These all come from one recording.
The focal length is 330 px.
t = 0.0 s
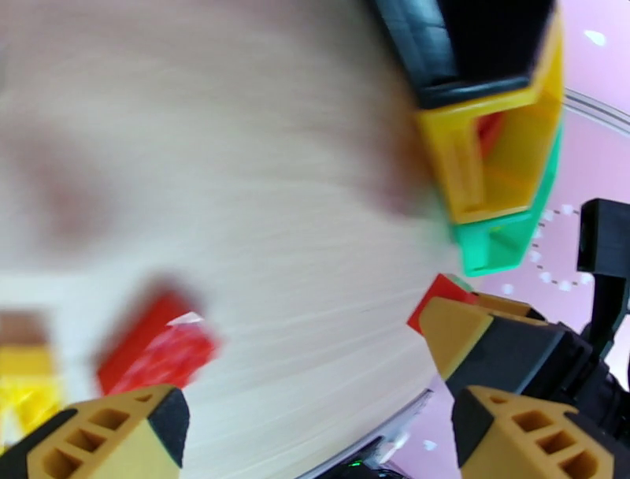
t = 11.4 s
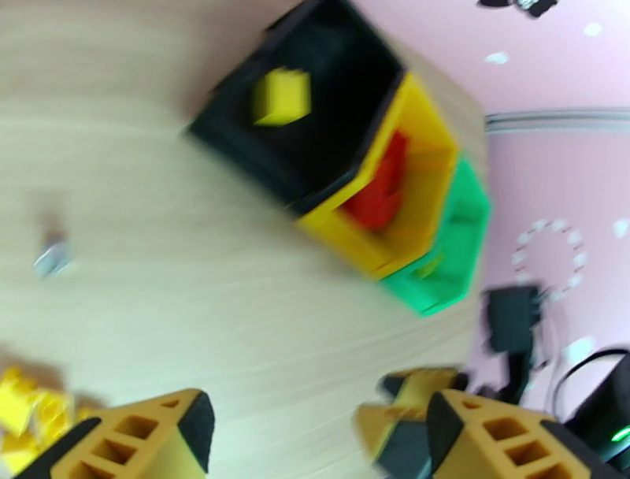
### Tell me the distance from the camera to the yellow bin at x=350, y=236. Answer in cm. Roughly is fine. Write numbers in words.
Thirty centimetres.

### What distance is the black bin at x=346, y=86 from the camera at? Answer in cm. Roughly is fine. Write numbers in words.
Thirty-two centimetres.

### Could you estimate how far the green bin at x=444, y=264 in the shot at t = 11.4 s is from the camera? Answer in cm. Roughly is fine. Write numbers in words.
Forty-three centimetres.

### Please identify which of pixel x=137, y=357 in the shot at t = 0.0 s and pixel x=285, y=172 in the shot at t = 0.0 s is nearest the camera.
Pixel x=137, y=357 in the shot at t = 0.0 s.

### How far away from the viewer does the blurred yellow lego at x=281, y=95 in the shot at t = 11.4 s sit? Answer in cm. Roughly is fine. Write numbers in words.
Twenty-five centimetres.

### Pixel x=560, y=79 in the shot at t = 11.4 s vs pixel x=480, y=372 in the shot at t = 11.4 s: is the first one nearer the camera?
Yes.

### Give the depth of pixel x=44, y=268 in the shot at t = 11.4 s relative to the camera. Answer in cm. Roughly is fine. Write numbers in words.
Seventeen centimetres.

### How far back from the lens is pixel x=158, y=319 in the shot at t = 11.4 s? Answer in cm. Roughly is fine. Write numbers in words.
Twenty-four centimetres.

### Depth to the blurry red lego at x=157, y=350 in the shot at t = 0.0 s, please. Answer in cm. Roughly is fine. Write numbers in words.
Twelve centimetres.

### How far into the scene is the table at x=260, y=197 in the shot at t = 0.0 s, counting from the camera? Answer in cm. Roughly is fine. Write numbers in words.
Fifteen centimetres.

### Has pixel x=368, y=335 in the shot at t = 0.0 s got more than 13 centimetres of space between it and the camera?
Yes.

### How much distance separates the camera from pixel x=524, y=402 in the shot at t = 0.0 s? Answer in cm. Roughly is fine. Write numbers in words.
Seven centimetres.

